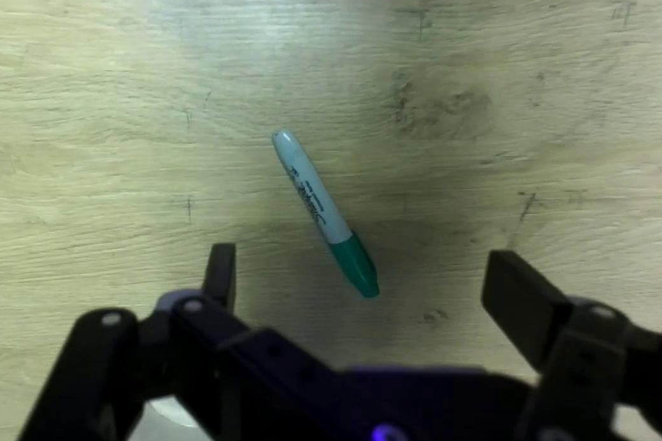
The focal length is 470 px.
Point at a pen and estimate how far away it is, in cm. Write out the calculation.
Pixel: (326, 214)
Edge pixels: (280, 130), (374, 296)
Size in the image = √((374 - 280)² + (296 - 130)²) = 191 px
True size ≈ 14.0 cm
Depth = focal length · true size / size in the image = 470 · 14.0 / 191 = 34.5 cm
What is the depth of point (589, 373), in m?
0.087
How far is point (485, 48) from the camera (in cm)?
29.8
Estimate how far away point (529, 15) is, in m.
0.291
